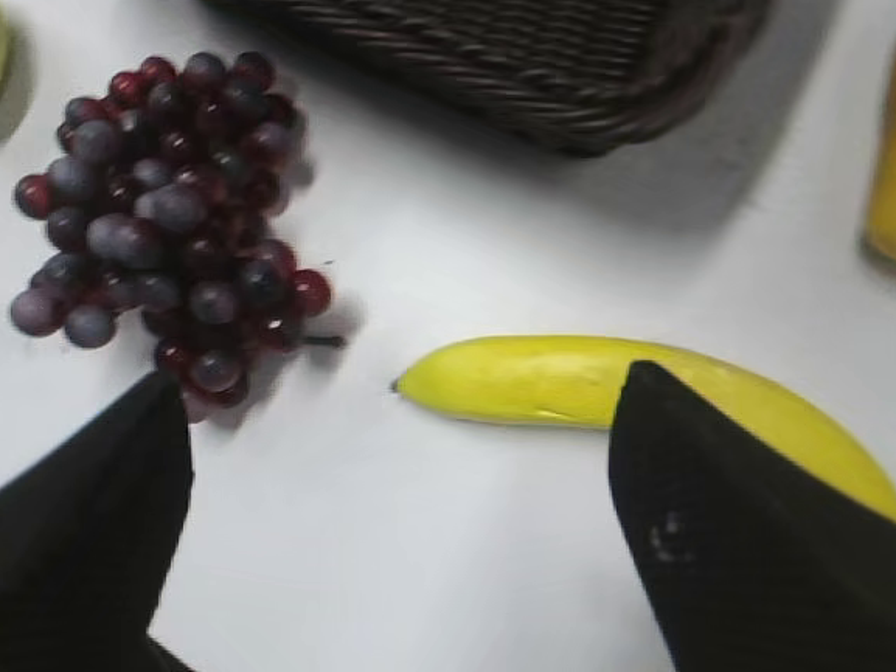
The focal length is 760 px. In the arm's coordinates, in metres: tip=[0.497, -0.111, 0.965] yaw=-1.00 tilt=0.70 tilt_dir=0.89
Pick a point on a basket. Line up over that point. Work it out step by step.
Basket: at (531, 22)
Spot straight below the gripper: (515, 443)
Gap right in the image ≈ 0.015 m
Gap up in the image ≈ 0.166 m
Image right, in the arm's axes = (cos(yaw), sin(yaw)) = (cos(-1.00), sin(-1.00)) = (0.540, -0.841)
Image up, in the arm's axes = (-sin(yaw), cos(yaw)) = (0.841, 0.540)
Move = gap right × image right + gap up × image up = 0.015 × (0.540, -0.841) + 0.166 × (0.841, 0.540) = (0.148, 0.077) m
New position = tip + move = (0.497, -0.111) + (0.148, 0.077) = (0.645, -0.034) m
Distance to move = √(0.148² + 0.077²) = 0.167 m
Already lined up (within 0.02 m)? 0.167 ≥ 0.02, so no
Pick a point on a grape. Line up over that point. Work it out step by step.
Grape: at (166, 222)
Spot straight below the gripper: (515, 443)
Gap right in the image ≈ -0.111 m
Gap up in the image ≈ 0.076 m
Image right, in the arm's axes = (cos(yaw), sin(yaw)) = (cos(-1.00), sin(-1.00)) = (0.540, -0.841)
Image up, in the arm's axes = (-sin(yaw), cos(yaw)) = (0.841, 0.540)
Move = gap right × image right + gap up × image up = -0.111 × (0.540, -0.841) + 0.076 × (0.841, 0.540) = (0.004, 0.134) m
New position = tip + move = (0.497, -0.111) + (0.004, 0.134) = (0.501, 0.023) m
Distance to move = √(0.004² + 0.134²) = 0.134 m
Already lined up (within 0.02 m)? 0.134 ≥ 0.02, so no
